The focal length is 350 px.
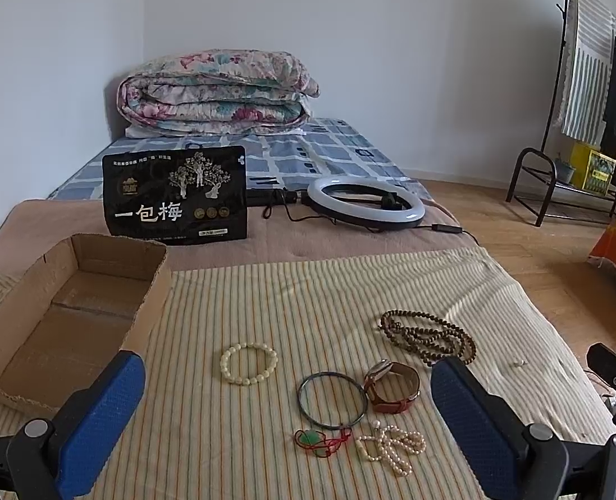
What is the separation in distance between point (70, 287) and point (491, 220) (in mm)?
1788

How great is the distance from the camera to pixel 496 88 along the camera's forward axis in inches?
68.14

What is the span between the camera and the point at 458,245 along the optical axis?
2.093 feet

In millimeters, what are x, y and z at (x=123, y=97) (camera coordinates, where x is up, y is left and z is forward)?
(554, 651, 1027)

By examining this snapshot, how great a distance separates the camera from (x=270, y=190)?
692 millimetres

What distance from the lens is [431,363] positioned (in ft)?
1.201

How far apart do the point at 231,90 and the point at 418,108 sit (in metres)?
1.113

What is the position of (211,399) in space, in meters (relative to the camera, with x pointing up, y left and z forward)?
(-0.146, 0.093, 0.307)

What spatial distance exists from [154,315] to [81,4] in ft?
3.314

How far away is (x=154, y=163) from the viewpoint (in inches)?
19.59

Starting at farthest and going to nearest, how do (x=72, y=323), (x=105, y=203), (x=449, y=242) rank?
(x=449, y=242) > (x=105, y=203) > (x=72, y=323)

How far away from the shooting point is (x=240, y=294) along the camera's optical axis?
0.450 meters

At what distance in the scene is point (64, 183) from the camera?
783 mm

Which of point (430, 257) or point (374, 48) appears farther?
point (374, 48)

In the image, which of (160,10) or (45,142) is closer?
(45,142)

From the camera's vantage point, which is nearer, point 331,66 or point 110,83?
point 110,83

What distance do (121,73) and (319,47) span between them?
3.122 feet

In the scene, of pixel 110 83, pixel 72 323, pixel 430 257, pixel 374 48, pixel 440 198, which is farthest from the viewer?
pixel 440 198

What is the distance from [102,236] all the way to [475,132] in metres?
2.102

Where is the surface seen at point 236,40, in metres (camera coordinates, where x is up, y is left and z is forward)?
(1.026, 0.332, 1.437)

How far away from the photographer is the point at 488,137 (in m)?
1.905

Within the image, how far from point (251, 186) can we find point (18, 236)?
1.762 feet

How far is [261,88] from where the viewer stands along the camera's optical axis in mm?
1161
